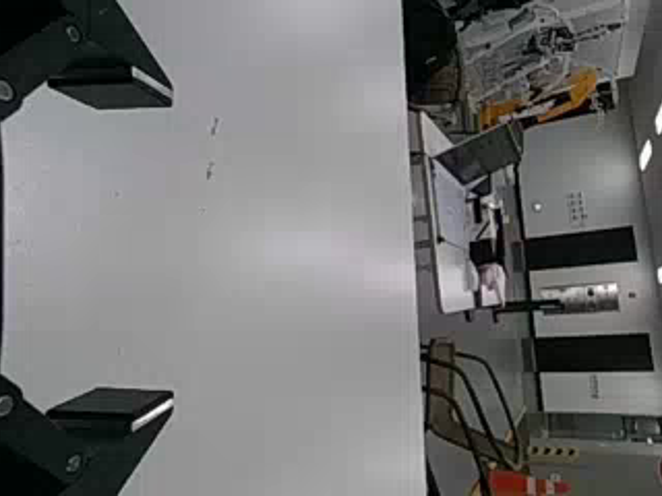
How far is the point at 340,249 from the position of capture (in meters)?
0.49

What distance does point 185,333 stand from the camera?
29.5 centimetres

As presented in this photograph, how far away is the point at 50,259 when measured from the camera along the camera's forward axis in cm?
22.8

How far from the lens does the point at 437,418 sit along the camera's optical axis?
1.90m

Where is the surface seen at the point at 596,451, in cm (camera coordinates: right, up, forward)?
(407.4, -313.9, 646.6)

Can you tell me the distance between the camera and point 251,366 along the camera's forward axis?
347 millimetres

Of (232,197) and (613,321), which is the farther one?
(613,321)

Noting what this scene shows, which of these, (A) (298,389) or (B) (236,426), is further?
(A) (298,389)

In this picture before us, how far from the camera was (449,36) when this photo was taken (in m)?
1.45

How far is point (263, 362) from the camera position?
361mm

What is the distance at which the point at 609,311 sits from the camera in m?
6.88

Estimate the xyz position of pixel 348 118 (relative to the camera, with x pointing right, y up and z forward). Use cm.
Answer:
(2.3, 16.0, 55.5)

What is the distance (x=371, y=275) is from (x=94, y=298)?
0.36m

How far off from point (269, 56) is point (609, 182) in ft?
26.02

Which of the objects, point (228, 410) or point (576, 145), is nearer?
point (228, 410)

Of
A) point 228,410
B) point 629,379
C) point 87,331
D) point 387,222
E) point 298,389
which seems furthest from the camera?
point 629,379

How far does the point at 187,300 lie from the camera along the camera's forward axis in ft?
0.98

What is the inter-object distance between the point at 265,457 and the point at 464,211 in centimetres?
135.0

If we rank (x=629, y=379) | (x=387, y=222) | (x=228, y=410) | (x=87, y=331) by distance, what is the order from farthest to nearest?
1. (x=629, y=379)
2. (x=387, y=222)
3. (x=228, y=410)
4. (x=87, y=331)

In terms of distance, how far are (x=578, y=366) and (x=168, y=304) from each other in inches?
325.78

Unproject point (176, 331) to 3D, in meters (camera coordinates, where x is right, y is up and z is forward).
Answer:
(-0.094, -0.052, 0.290)

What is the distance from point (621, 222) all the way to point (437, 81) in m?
6.66

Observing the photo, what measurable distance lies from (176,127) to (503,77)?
5.38 metres
